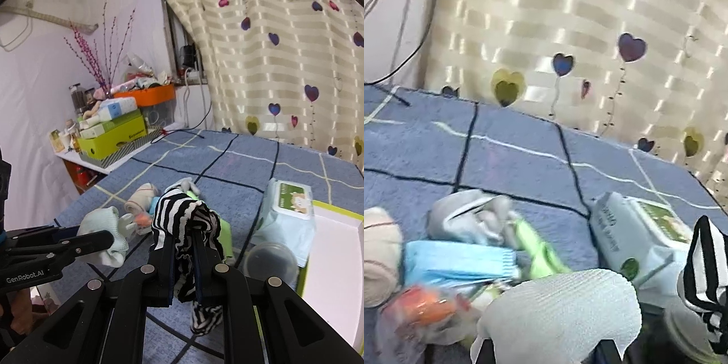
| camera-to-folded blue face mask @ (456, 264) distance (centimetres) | 25 |
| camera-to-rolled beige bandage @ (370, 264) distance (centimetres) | 21 |
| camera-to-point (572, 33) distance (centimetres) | 65 |
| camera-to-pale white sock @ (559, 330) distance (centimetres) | 10 |
